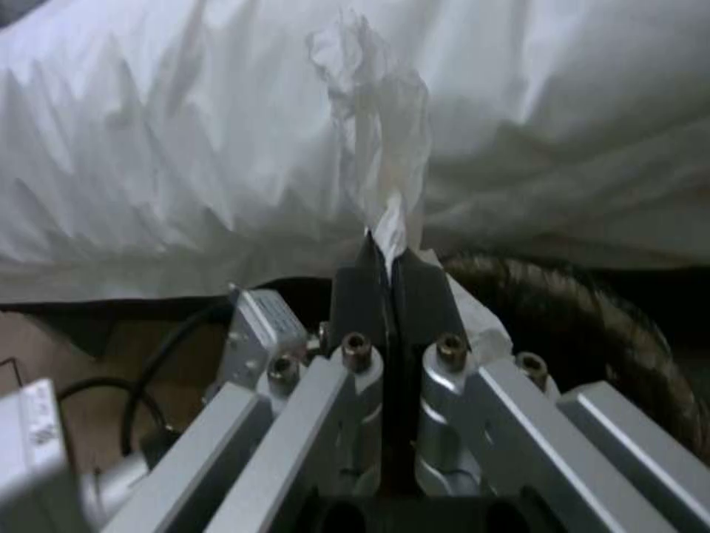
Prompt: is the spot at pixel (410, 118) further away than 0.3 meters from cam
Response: No.

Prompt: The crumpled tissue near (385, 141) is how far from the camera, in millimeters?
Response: 128 millimeters or so.

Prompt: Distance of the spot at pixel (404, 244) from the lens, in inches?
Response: I'd say 5.1 inches.

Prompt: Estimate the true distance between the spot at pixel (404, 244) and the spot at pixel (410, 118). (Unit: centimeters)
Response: Roughly 3.4 centimeters in a straight line.

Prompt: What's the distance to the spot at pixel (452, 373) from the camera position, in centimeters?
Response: The depth is 9.2 centimeters.

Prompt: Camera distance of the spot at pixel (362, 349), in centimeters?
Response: Estimated at 9.3 centimeters.

